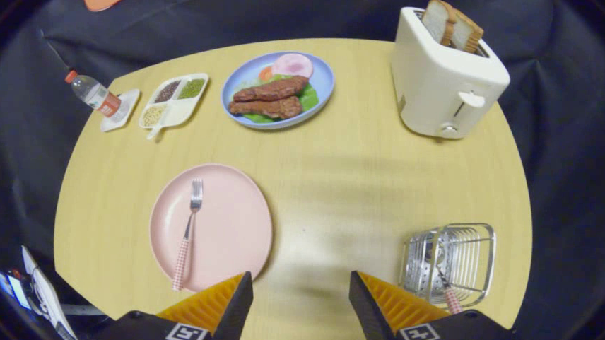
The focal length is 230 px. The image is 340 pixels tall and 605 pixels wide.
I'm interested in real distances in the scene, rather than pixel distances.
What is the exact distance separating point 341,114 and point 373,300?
347 millimetres

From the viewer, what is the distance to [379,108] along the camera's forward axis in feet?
1.256

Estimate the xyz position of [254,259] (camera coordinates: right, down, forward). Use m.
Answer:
(-0.067, 0.139, 0.285)

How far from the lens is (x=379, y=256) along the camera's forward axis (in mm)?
274

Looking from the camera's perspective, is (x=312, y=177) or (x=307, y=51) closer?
(x=312, y=177)

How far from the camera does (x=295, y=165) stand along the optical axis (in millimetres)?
352

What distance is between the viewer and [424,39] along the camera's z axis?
216 millimetres

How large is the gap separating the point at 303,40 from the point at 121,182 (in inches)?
22.90

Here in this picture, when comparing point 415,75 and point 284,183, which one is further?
point 284,183

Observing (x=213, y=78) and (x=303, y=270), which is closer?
(x=303, y=270)

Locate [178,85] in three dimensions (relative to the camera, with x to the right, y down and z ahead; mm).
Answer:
(-297, -236, 450)

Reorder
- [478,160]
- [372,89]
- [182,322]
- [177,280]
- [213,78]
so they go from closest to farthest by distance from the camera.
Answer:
[182,322] → [177,280] → [478,160] → [372,89] → [213,78]

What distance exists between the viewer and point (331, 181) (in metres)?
0.333

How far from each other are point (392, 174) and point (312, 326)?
0.916 ft

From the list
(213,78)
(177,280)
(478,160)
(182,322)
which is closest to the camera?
(182,322)

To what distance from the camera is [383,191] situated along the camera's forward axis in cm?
31.5

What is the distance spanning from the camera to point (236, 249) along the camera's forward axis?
29.6 centimetres

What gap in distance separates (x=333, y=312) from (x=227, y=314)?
0.227 meters

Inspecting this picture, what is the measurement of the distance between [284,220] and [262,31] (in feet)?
2.030

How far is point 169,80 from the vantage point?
46.6 centimetres

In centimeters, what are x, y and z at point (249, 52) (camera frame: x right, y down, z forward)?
(-13.4, -34.1, 49.1)

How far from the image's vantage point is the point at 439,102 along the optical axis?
0.829 feet

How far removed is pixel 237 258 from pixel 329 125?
0.280m
